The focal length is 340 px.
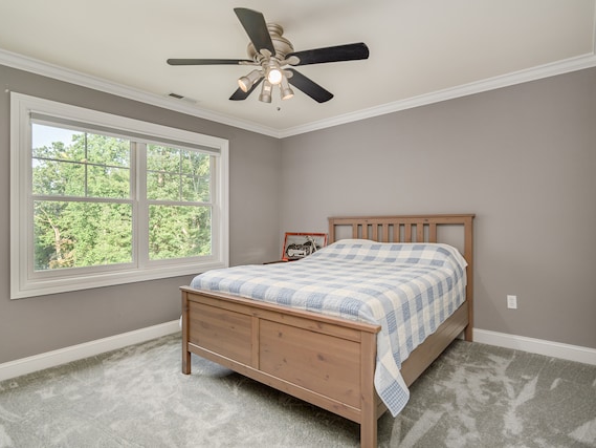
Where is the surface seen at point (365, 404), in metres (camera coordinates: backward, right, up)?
(-1.60, 0.32, -0.86)

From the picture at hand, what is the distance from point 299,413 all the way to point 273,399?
24 centimetres

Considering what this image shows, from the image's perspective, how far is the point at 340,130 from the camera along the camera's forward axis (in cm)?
411

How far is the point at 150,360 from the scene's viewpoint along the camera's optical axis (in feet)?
9.17

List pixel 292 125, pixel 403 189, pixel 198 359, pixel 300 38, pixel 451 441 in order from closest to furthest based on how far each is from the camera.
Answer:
pixel 451 441 → pixel 300 38 → pixel 198 359 → pixel 403 189 → pixel 292 125

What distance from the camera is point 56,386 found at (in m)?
2.34

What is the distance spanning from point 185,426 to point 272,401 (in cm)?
54

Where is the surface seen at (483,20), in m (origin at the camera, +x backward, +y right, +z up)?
(-2.12, 1.17, 1.28)

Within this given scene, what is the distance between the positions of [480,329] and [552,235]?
1.04m

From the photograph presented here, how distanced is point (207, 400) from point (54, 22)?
2.59m

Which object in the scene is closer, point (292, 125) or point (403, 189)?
point (403, 189)

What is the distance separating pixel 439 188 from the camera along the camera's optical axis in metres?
3.38

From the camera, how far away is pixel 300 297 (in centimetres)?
191

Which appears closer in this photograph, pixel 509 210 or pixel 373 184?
pixel 509 210

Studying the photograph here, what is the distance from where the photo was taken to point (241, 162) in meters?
4.21

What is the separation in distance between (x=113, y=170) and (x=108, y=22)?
1.38m

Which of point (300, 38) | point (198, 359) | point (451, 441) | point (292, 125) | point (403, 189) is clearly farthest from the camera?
point (292, 125)

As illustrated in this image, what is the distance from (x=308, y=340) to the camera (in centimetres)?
184

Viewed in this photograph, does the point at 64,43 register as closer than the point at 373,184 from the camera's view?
Yes

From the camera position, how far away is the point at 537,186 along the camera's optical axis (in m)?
2.86

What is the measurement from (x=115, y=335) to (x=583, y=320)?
3963 mm

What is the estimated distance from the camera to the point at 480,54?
2.56 meters

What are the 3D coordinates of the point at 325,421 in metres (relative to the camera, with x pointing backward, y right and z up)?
(-1.93, 0.16, -1.13)
